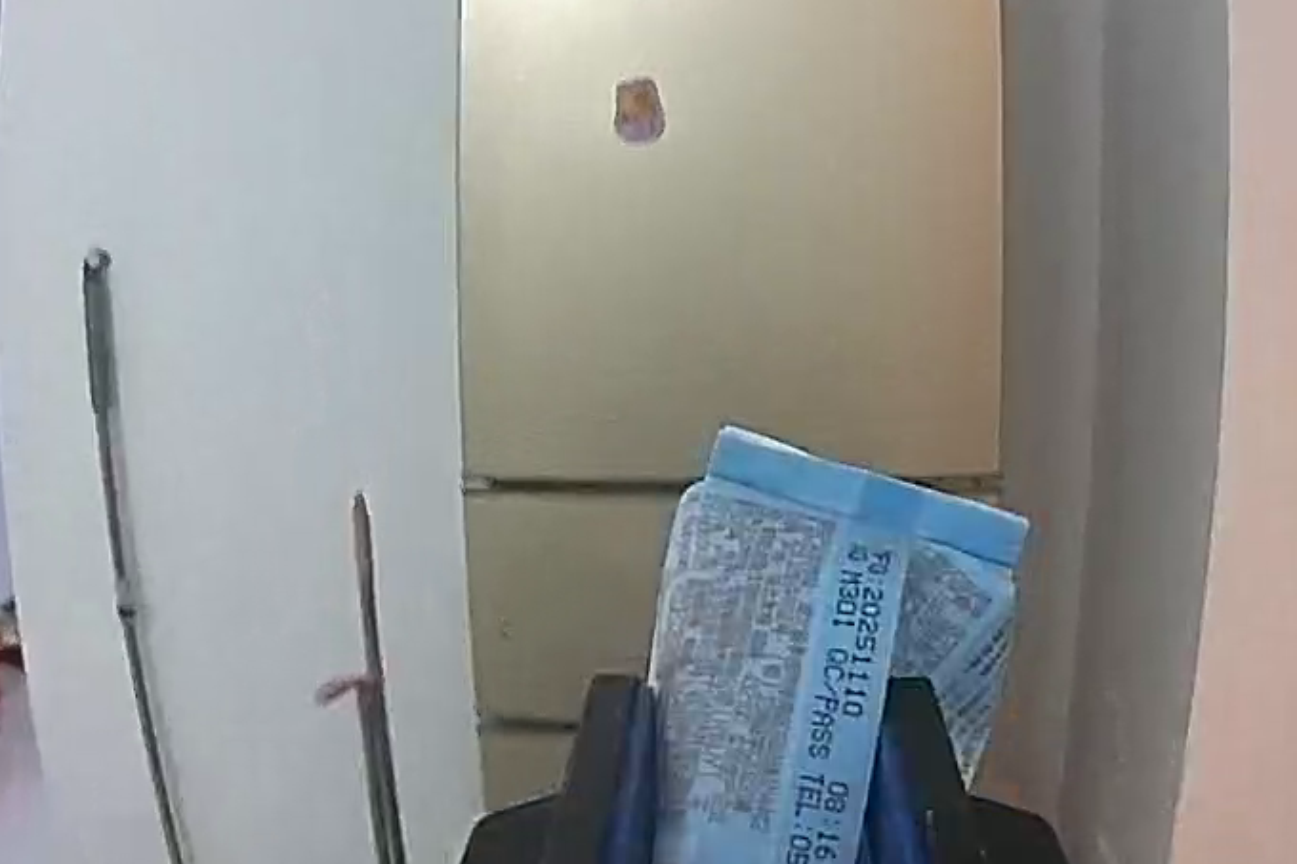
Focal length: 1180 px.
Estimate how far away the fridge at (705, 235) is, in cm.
112.1
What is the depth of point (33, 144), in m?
1.57
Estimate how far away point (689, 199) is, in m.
1.08
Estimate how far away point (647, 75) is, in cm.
106.5
